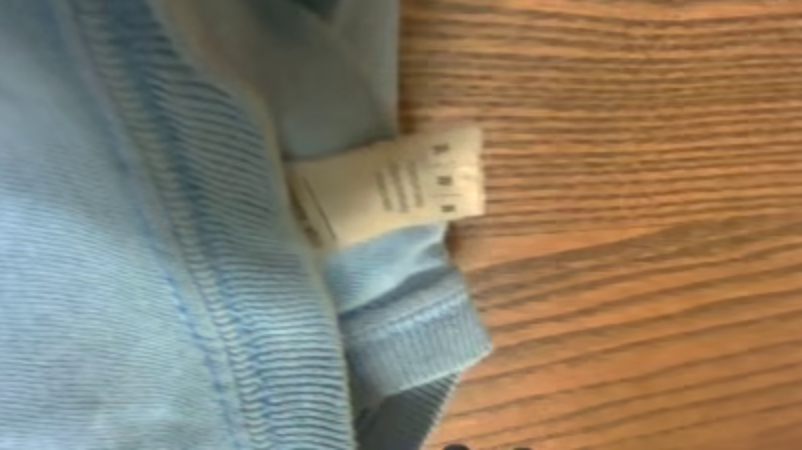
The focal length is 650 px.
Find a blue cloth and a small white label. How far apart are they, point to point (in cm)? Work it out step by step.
Blue cloth: at (125, 39), depth ≈ 9.8 cm
Small white label: at (387, 187), depth ≈ 12.6 cm
Difference in the image plane ≈ 4.1 cm
Depth difference = 12.6 − 9.8 = 2.8 cm
Straight-line distance = √(difference in the image plane² + depth difference²) = √(4.1² + 2.8²) = 5.0 cm
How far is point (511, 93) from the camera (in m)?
0.130
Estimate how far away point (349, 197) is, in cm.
12.3
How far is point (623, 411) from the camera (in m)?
0.191
